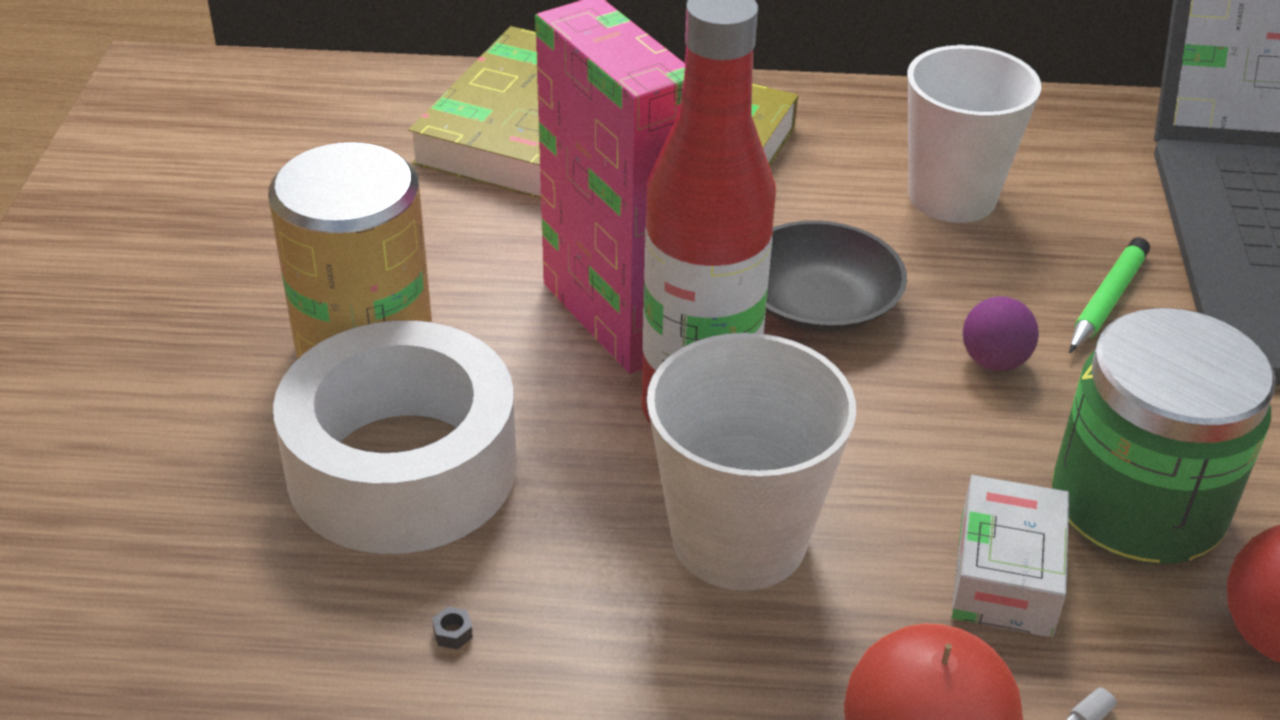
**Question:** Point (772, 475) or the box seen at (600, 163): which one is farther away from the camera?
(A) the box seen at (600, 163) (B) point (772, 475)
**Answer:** (A) the box seen at (600, 163)

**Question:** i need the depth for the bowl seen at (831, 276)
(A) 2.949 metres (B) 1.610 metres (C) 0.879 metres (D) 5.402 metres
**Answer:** (C) 0.879 metres

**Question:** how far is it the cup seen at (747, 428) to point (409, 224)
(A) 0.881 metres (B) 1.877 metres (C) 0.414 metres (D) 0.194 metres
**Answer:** (D) 0.194 metres

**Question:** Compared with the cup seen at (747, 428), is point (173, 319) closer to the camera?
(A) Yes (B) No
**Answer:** (B) No

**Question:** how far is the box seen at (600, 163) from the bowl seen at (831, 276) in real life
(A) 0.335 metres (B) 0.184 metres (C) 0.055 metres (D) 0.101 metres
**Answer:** (B) 0.184 metres

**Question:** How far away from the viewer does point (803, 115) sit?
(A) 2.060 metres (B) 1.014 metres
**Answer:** (B) 1.014 metres

